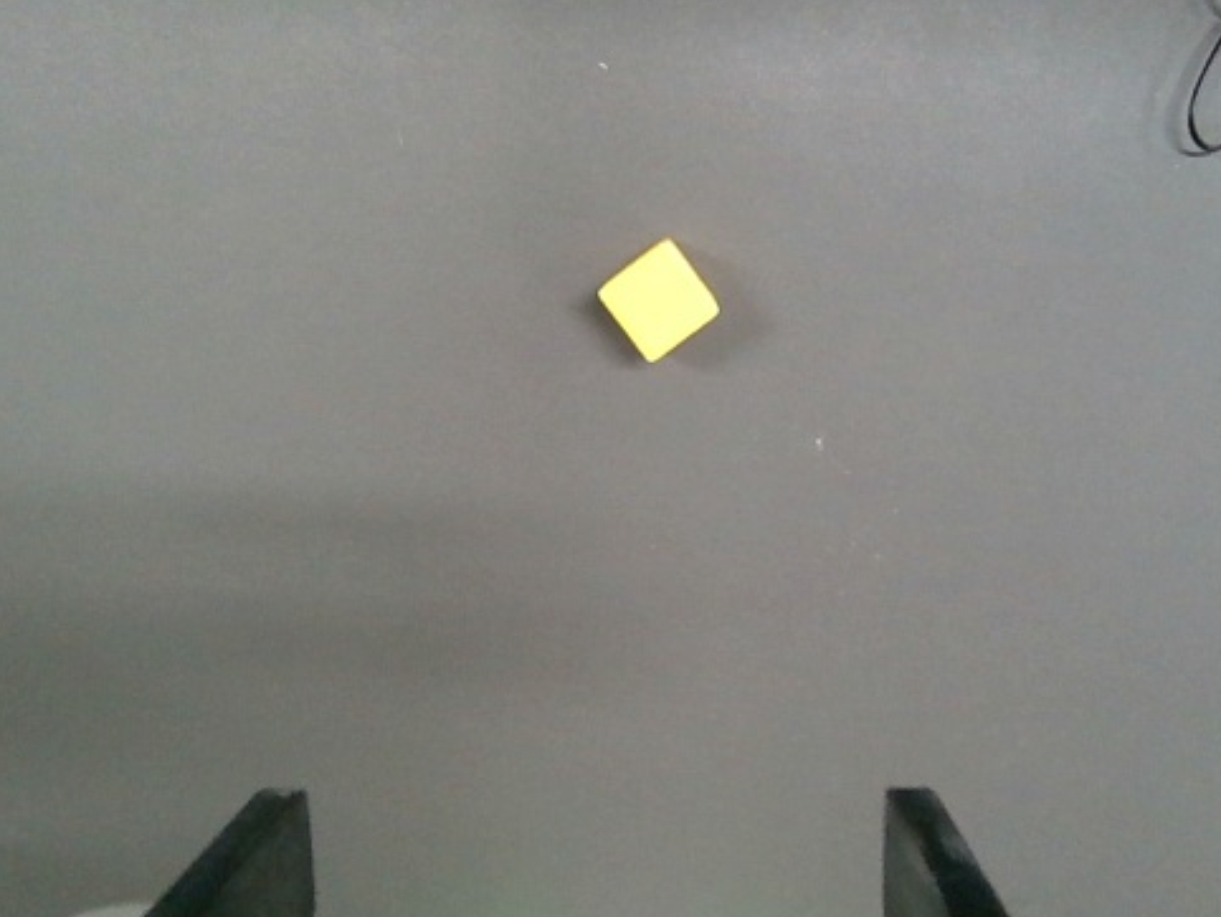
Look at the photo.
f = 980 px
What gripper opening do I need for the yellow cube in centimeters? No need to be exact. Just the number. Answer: 5
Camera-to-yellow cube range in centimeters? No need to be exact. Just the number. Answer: 55
